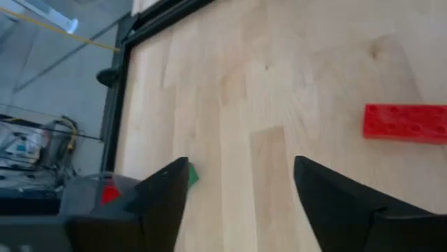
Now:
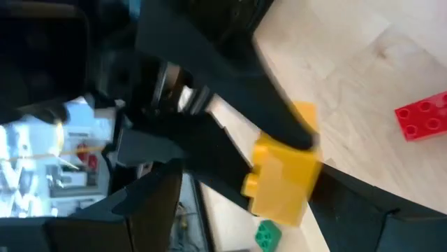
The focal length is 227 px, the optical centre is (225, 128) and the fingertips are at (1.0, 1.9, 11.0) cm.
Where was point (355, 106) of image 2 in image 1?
[329, 89]
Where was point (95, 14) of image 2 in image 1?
out of view
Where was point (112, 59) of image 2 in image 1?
out of view
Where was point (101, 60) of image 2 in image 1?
out of view
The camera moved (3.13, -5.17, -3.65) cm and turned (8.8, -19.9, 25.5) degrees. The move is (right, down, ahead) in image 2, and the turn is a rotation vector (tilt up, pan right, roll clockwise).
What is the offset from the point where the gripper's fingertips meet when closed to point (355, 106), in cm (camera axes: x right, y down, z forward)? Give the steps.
Match in image 1: (329, 89)
Lens distortion: small
With the camera's turn undone = (329, 89) rotated by (-8.8, 19.9, -25.5) degrees = (411, 50)
Parallax in x = 411 - 355 = 56 px
Pixels from centre = 411 - 225 = 186 px
Depth = (focal length * move right - pixels from centre * move ahead) / parallax = (227 * 3.13 - 186 * (-3.65)) / 56 = (710.51 - (-678.9)) / 56 = 1389.41 / 56 = 24.8 cm
Right of the camera ≈ 14.4 cm
Down from the camera ≈ -2.4 cm
Offset = (right, down, depth) - fingertips = (14.4, -2.4, 24.8) - (1.0, 1.9, 11.0) = (13.4, -4.3, 13.8) cm
Between the fingers? no
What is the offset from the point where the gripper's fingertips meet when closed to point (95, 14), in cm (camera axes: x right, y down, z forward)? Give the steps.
Match in image 1: out of view, so can't triangulate
Estimated depth ≈ 10.1 cm
Right of the camera = (x - centre x) * depth / focal length = (95 - 225) * 10.1 / 227 = -5.8 cm
Down from the camera = (y - centre y) * depth / focal length = (14 - 128) * 10.1 / 227 = -5.1 cm
Offset = (right, down, depth) - fingertips = (-5.8, -5.1, 10.1) - (1.0, 1.9, 11.0) = (-6.8, -7.0, -0.9) cm
Between the fingers? no
